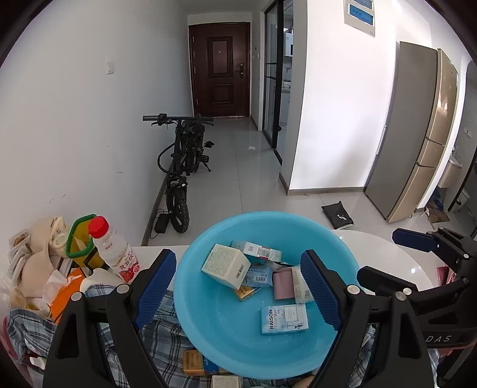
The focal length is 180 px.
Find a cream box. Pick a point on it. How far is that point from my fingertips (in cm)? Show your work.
Where the fingertips would meet: pixel (238, 249), depth ~ 13.1 cm
Cream box: pixel (226, 266), depth ~ 29.3 cm
Ahead = object depth - fingertip depth = 29.3 - 13.1 = 16.2 cm
Right of the fingertips ~ -2.0 cm
Down from the fingertips ~ 7.2 cm
Straight-line distance = sqrt(ahead**2 + right**2 + down**2) = sqrt(16.2**2 + (-2.0)**2 + 7.2**2) = 17.8 cm
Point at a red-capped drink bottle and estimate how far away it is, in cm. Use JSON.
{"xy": [112, 249], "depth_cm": 25.9}
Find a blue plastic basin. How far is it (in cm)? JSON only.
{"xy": [209, 325], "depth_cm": 24.2}
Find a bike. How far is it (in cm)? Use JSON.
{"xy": [179, 172], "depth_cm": 123.6}
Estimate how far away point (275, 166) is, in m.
2.135
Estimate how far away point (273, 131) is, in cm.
238.1
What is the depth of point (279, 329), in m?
0.260
